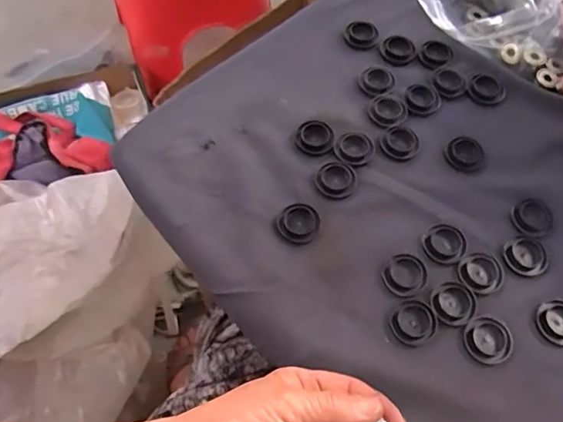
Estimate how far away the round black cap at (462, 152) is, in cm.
44.3
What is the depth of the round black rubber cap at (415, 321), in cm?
37.6
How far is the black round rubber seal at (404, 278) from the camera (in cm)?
39.0
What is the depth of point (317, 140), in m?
0.438
